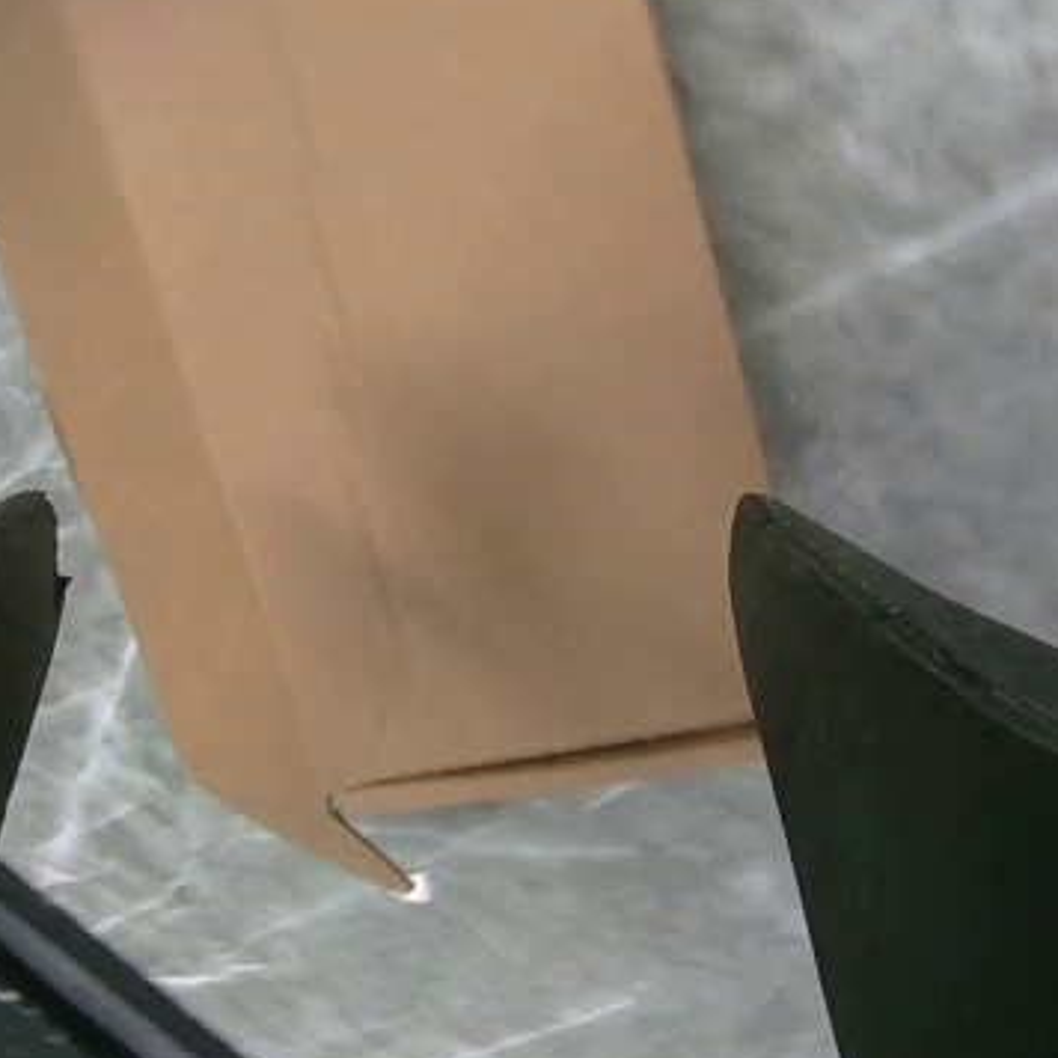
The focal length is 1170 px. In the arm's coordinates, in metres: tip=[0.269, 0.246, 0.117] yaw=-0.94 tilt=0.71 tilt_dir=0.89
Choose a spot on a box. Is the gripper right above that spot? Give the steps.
Box: at (301, 75)
Where the gripper would land: (470, 432)
Error right in the picture: about -0.028 m
Error up in the picture: about 0.059 m
Picture right, in the arm's axes = (cos(yaw), sin(yaw)) = (cos(-0.94), sin(-0.94)) = (0.590, -0.808)
Picture up, in the arm's axes = (-sin(yaw), cos(yaw)) = (0.808, 0.590)
Move = error right * picture right + error up * picture up = -0.028 * (0.590, -0.808) + 0.059 * (0.808, 0.590) = (0.031, 0.057) m
New position = tip + move = (0.269, 0.246) + (0.031, 0.057) = (0.300, 0.303) m
Distance to move = sqrt(0.031^2 + 0.057^2) = 0.065 m
Lined up (within 0.02 m)? 0.065 >= 0.02, so no
